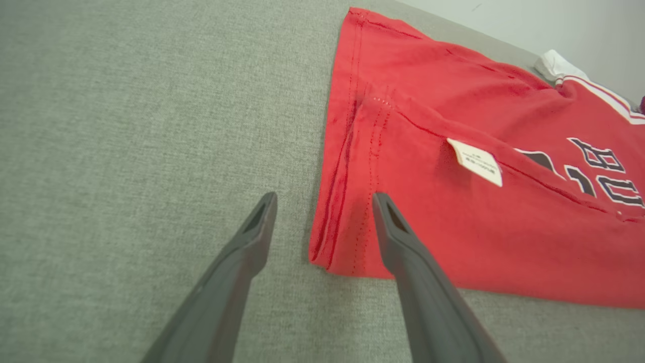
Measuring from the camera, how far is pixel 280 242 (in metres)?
0.11

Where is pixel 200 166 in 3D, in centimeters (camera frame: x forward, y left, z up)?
(11.2, 5.5, 0.4)

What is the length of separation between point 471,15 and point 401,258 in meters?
0.61

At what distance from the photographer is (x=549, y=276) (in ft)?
0.43

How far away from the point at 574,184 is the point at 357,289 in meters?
0.18

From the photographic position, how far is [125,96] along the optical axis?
0.12m

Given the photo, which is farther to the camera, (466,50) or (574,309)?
(466,50)

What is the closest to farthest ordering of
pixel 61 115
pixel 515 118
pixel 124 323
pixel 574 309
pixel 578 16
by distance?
1. pixel 124 323
2. pixel 61 115
3. pixel 574 309
4. pixel 515 118
5. pixel 578 16

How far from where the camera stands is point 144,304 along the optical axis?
0.09m

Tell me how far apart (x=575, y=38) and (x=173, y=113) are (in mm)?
807

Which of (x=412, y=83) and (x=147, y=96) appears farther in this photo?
(x=412, y=83)

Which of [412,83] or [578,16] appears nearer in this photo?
[412,83]

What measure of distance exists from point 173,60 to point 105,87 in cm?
3.7

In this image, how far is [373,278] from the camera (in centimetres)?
10.9

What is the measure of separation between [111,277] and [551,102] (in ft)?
1.02

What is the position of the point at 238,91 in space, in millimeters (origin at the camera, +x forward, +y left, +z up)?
(137, 46, 46)

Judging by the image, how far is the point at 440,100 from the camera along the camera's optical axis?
168mm

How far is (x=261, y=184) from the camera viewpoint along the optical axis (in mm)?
115

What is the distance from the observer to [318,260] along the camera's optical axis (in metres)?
0.11

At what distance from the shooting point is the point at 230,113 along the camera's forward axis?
129 mm

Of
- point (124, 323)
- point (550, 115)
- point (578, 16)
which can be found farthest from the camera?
point (578, 16)

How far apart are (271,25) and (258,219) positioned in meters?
0.15

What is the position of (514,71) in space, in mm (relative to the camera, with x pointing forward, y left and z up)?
(217, -178, 94)
